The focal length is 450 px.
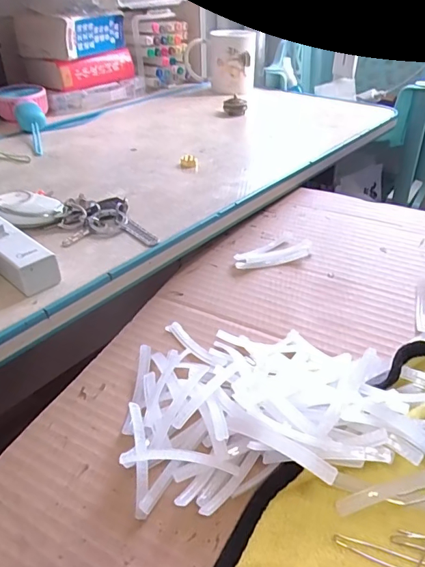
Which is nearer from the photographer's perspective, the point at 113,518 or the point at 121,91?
the point at 113,518

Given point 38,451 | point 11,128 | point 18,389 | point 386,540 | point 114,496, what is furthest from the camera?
point 11,128

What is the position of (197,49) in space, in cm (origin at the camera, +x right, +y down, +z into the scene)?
(-3.0, -45.4, 87.1)

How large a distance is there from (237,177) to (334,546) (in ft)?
1.238

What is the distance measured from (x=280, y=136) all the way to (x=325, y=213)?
20.1cm

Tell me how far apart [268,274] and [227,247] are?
0.059 meters

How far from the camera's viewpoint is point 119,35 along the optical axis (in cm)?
77.8

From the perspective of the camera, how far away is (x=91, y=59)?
749mm

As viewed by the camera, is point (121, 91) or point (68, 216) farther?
point (121, 91)

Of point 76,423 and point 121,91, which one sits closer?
point 76,423

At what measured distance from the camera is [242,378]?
27.8cm

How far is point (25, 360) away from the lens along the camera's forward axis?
15.25 inches

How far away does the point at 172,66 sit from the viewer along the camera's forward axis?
871 mm

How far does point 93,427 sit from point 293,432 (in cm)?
13.0

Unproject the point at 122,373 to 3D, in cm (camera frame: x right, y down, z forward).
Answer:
(-6.4, 6.4, 32.2)

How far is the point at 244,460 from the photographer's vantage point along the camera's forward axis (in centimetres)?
26.0

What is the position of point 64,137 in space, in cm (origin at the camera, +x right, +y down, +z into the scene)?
(-21.0, -20.7, 63.6)

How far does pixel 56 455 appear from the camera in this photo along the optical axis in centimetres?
27.5

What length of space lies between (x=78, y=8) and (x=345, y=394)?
72.4cm

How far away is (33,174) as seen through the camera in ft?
1.713

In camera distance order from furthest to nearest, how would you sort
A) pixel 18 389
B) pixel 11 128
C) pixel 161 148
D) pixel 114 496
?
1. pixel 11 128
2. pixel 161 148
3. pixel 18 389
4. pixel 114 496

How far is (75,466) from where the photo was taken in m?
0.268

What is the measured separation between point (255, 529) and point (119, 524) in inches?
2.86
